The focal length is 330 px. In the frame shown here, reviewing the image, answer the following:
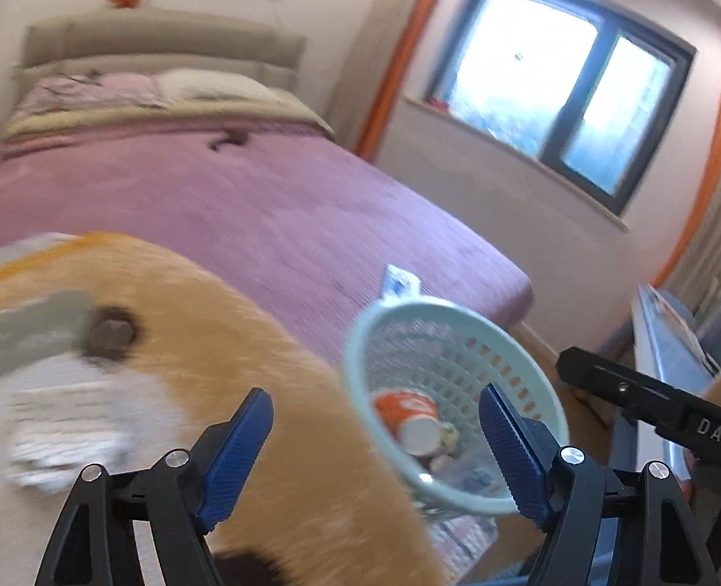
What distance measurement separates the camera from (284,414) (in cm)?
18.9

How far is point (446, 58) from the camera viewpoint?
1830mm

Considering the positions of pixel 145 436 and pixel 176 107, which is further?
pixel 176 107

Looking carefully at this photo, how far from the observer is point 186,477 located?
63mm

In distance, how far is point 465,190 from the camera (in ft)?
6.249

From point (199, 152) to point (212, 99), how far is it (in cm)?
49.7

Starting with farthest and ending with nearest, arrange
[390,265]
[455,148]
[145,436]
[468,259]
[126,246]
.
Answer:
[455,148] → [468,259] → [390,265] → [126,246] → [145,436]

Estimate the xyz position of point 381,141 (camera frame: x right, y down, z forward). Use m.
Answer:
(0.142, -1.119, 2.244)

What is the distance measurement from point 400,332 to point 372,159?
2.165 m

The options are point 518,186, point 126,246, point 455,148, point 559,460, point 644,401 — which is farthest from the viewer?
point 455,148

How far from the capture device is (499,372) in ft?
1.339

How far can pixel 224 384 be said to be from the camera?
0.619 ft

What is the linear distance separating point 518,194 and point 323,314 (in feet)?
5.244

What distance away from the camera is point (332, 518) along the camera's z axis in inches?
5.83

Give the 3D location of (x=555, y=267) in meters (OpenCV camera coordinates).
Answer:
(1.099, -0.157, 1.624)

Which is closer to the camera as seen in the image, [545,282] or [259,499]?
[259,499]

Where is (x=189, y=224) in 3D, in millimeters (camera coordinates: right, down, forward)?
(-380, -153, 649)

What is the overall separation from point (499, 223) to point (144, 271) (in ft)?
6.272

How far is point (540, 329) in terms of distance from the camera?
5.778ft

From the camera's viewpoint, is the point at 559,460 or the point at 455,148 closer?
the point at 559,460

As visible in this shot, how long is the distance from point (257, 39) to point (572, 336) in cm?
268.9

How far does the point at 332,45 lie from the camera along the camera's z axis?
2.034 metres

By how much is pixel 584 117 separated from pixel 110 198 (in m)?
2.194
